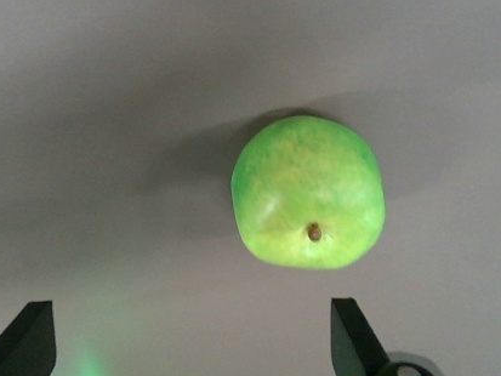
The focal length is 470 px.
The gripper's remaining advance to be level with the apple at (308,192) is six centimetres.
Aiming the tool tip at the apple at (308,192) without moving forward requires five centimetres right and three centimetres up.
